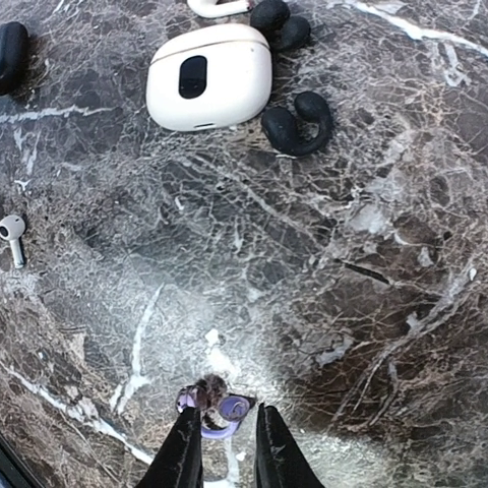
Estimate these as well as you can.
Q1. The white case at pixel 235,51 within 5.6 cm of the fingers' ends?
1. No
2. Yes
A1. 1.

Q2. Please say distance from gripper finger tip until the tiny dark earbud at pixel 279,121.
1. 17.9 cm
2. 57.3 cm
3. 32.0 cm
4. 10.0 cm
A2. 4.

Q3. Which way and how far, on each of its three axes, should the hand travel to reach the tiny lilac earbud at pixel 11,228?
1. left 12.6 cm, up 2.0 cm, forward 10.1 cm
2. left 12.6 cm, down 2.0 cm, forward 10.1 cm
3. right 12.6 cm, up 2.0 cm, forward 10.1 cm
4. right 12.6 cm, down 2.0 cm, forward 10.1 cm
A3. 1.

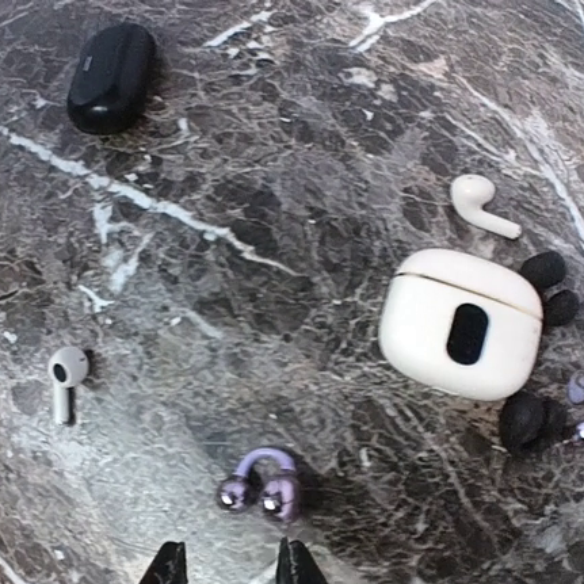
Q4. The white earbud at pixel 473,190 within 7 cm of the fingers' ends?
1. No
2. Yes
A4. 1.

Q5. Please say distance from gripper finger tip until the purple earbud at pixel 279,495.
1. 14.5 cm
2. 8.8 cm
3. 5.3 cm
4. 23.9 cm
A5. 3.

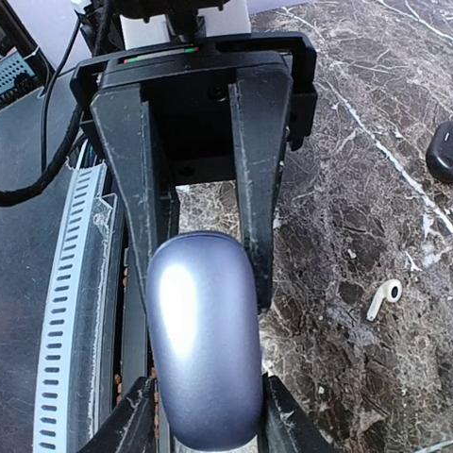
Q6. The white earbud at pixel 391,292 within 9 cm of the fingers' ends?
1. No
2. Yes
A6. 1.

